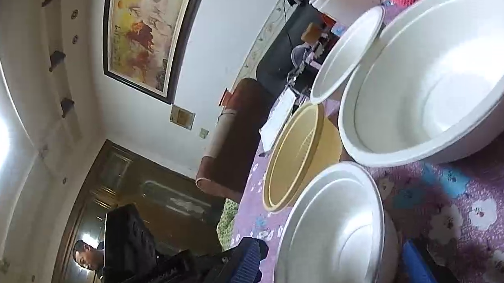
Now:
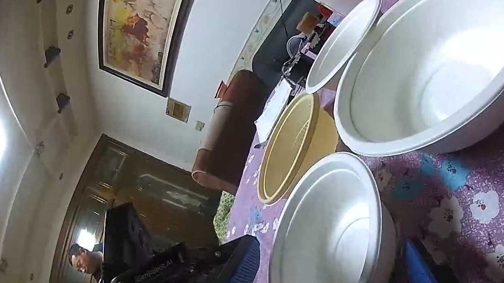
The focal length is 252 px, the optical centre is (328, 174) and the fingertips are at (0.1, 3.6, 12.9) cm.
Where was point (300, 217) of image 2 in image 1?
[305, 226]
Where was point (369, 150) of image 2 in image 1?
[373, 160]
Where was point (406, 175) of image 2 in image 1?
[408, 184]
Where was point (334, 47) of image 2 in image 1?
[338, 57]
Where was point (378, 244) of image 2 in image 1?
[381, 251]
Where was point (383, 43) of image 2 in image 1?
[386, 54]
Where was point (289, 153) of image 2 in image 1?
[294, 163]
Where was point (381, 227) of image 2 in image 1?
[384, 234]
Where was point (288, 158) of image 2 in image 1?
[293, 167]
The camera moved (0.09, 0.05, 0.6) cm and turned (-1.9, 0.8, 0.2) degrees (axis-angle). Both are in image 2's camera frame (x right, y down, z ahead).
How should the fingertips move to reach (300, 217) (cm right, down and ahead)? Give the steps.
In image 1: (305, 226)
Lens distortion: small
Corrected for the turn = (305, 226) rotated by (1.9, -0.8, -0.2) degrees = (302, 217)
Disparity in x = 302 − 300 = 2 px, too small to triangulate
Depth by eye ≈ 20.9 cm
Right of the camera = (x − centre x) × depth / focal length = (300 − 328) × 20.9 / 252 = -2.3 cm
Down from the camera = (y − centre y) × depth / focal length = (217 − 174) × 20.9 / 252 = 3.6 cm
From the fingertips = (right, down, depth) − fingertips = (-2.3, 3.6, 20.9) − (0.1, 3.6, 12.9) = (-2.4, 0.0, 8.0) cm
Between the fingers? no
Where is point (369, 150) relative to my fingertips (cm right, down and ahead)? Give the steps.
In image 1: (373, 160)
Lens distortion: small
Corrected for the turn = (373, 160) rotated by (1.9, -0.8, -0.2) degrees = (369, 151)
Disparity in y = 151 − 150 = 1 px, too small to triangulate
Depth by eye ≈ 12.1 cm
Right of the camera = (x − centre x) × depth / focal length = (369 − 328) × 12.1 / 252 = 2.0 cm
Down from the camera = (y − centre y) × depth / focal length = (150 − 174) × 12.1 / 252 = -1.2 cm
From the fingertips = (right, down, depth) − fingertips = (2.0, -1.2, 12.1) − (0.1, 3.6, 12.9) = (1.9, -4.8, -0.8) cm
Between the fingers? no
